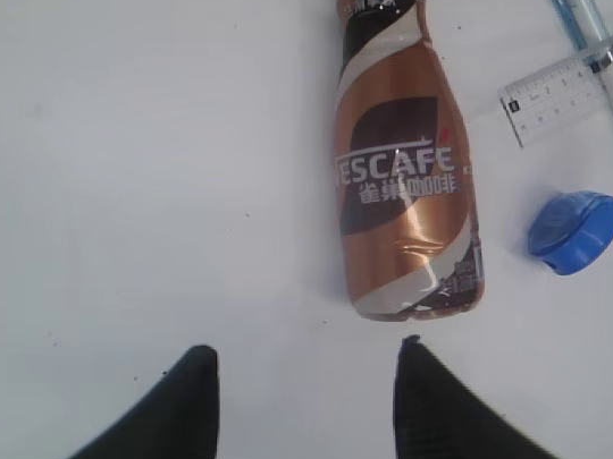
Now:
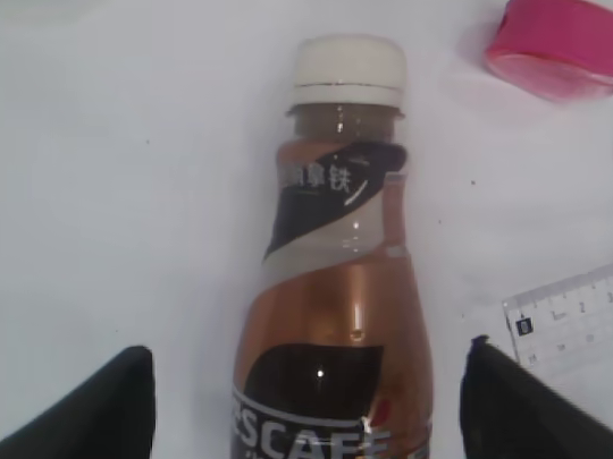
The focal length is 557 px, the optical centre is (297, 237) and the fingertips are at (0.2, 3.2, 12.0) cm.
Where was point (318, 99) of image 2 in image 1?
out of view
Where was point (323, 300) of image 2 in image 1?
[393, 73]
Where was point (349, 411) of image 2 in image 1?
[424, 135]
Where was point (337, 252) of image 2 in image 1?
[397, 43]
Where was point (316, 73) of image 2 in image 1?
out of view
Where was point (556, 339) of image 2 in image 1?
[536, 113]
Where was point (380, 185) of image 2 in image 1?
[414, 0]
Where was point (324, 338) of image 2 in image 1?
[399, 94]
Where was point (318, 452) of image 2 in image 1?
[410, 165]
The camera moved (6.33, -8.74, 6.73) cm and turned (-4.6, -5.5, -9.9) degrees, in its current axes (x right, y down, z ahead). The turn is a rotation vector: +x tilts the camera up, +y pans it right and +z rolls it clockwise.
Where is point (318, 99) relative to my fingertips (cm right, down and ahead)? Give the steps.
In image 1: out of view, so can't triangulate
Depth by eye ≈ 14.3 cm
Right of the camera = (x - centre x) × depth / focal length = (318 - 297) × 14.3 / 557 = 0.5 cm
Down from the camera = (y - centre y) × depth / focal length = (99 - 237) × 14.3 / 557 = -3.5 cm
Offset = (right, down, depth) - fingertips = (0.5, -3.5, 14.3) - (0.2, 3.2, 12.0) = (0.3, -6.7, 2.3) cm
Is that point where the fingertips would close? no
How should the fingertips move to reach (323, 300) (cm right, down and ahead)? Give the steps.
In image 1: (393, 73)
Lens distortion: small
With the camera's turn undone = (393, 73) rotated by (4.6, 5.5, 9.9) degrees = (485, 44)
Shift in y = 44 - 300 = -256 px
Pixels from centre = 44 - 237 = -193 px
Depth = (focal length × move down - pixels from centre × move ahead) / shift = (557 × (-8.74) - (-193) × 6.73) / (-256) = (-4868.18 - (-1298.89)) / (-256) = -3569.29 / (-256) = 13.9 cm
Right of the camera = (x - centre x) × depth / focal length = (323 - 297) × 13.9 / 557 = 0.6 cm
Down from the camera = (y - centre y) × depth / focal length = (300 - 237) × 13.9 / 557 = 1.6 cm
Offset = (right, down, depth) - fingertips = (0.6, 1.6, 13.9) - (0.2, 3.2, 12.0) = (0.4, -1.6, 1.9) cm
Is that point where the fingertips would close? no
